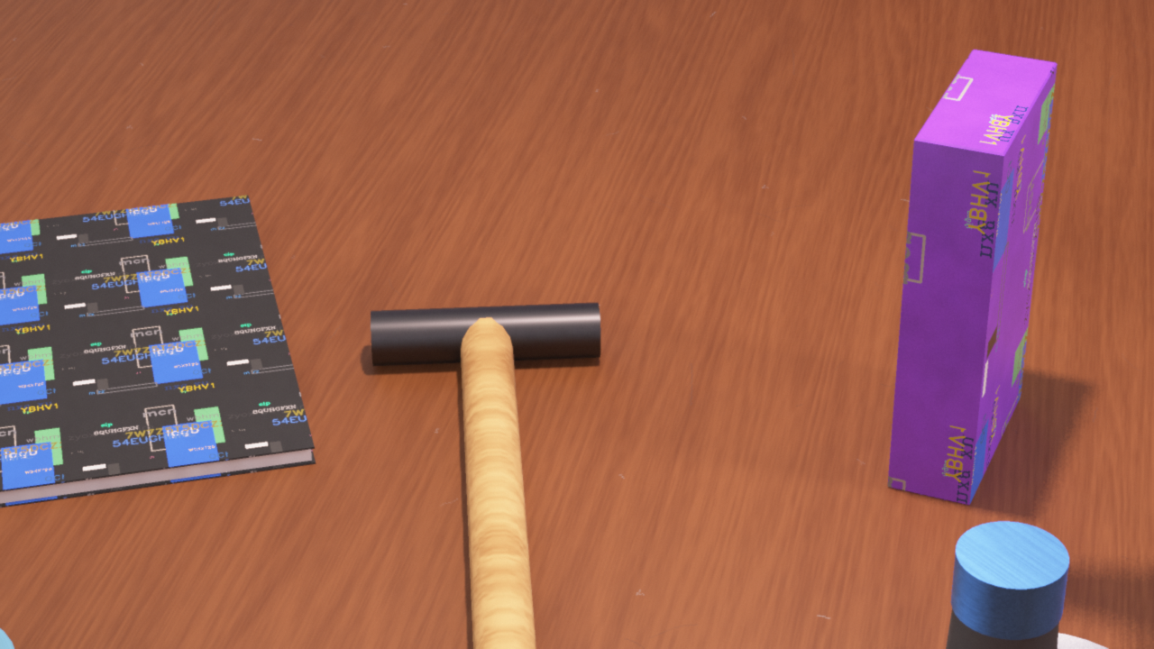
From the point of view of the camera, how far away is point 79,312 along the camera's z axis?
1.18 m

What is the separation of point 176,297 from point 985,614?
64.5cm

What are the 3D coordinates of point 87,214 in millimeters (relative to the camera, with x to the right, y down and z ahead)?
(-261, -58, 1261)

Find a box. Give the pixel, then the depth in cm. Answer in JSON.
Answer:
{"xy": [969, 272], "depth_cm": 98.9}

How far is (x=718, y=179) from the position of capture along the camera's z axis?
1312mm

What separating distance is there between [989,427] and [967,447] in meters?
0.03

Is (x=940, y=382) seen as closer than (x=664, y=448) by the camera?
Yes

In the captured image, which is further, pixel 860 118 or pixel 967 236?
pixel 860 118

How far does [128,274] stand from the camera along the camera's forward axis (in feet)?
3.96

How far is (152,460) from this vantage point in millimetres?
1064

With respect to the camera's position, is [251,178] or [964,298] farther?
[251,178]

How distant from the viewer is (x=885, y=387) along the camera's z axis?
1.13 m

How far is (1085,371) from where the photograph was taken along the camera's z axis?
1141 mm

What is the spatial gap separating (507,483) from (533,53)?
19.40 inches

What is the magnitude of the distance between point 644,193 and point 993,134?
0.35 m

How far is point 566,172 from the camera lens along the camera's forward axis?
1.32 m

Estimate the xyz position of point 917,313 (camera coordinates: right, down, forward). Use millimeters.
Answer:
(145, -5, 1009)

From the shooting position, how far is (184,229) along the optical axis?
4.090ft
